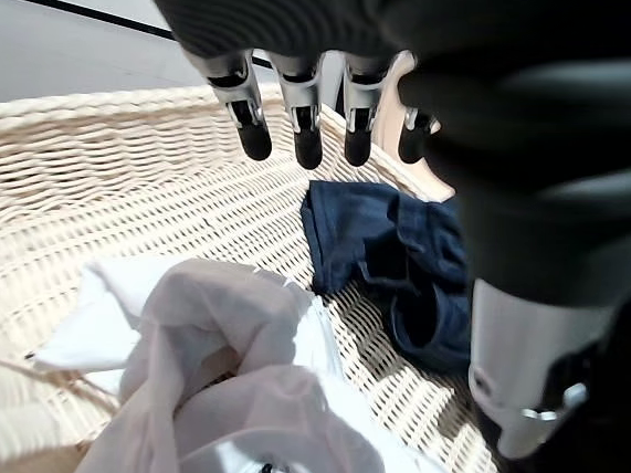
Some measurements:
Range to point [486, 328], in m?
It's roughly 0.072m from the lens.
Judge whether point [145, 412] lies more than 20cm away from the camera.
No
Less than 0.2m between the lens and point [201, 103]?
No
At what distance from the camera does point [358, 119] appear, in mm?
It's roughly 152mm from the lens.
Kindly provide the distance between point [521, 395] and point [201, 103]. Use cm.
Around 26.2cm.
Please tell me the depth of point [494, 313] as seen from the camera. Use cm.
6.8cm.
